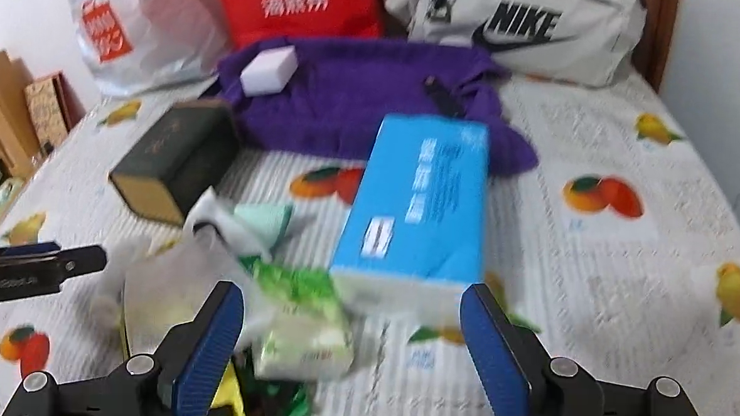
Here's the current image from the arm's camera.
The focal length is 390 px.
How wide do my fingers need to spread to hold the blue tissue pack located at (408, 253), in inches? Around 3.3 inches across.
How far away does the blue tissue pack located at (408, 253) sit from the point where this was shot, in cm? Estimated at 21.5 centimeters.
